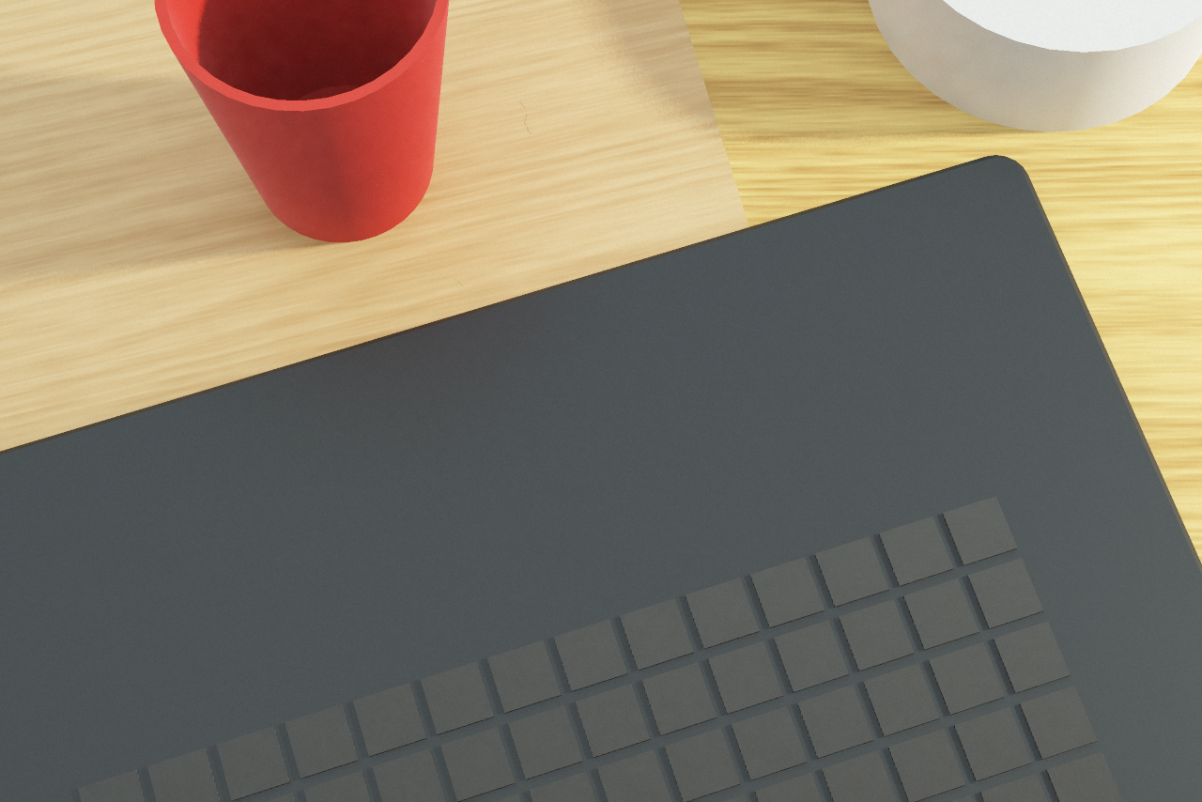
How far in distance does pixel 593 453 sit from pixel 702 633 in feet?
0.20

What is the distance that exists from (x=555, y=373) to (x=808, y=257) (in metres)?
0.08

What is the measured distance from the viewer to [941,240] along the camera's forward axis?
652mm

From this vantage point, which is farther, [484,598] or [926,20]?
[926,20]

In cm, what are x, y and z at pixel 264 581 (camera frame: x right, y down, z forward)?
(-9.3, 5.0, 61.4)

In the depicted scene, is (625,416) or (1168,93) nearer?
(625,416)

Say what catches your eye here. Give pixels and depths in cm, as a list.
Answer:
- cup (333, 142): 58.8 cm

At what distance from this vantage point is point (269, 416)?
2.072 ft

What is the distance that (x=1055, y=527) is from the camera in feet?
2.03

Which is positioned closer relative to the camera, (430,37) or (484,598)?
(430,37)

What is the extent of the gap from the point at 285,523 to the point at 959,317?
7.93 inches

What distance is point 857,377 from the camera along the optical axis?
0.64m

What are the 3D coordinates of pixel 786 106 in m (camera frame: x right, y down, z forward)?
(0.057, -0.090, 0.682)

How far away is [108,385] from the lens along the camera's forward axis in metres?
0.65

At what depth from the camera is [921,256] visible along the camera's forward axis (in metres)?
0.65

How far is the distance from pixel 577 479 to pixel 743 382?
5.6 cm

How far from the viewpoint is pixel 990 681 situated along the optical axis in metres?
0.60

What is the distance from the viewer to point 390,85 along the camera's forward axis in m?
0.57
